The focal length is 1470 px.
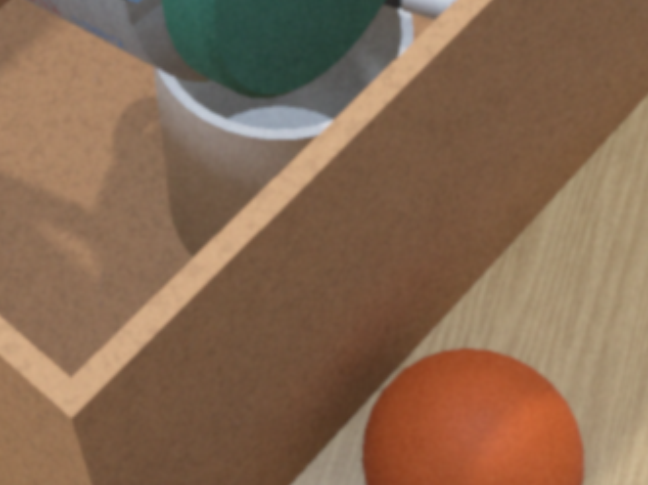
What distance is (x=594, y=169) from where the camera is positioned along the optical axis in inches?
19.60

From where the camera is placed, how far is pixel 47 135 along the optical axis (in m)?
0.49

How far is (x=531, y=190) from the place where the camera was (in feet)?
1.51

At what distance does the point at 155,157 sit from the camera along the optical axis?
49.1 centimetres

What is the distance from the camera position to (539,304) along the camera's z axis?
473 millimetres

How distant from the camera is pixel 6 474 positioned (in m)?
0.37

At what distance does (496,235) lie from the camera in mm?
458

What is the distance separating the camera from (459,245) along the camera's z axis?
42.7 centimetres

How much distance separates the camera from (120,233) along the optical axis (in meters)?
0.48
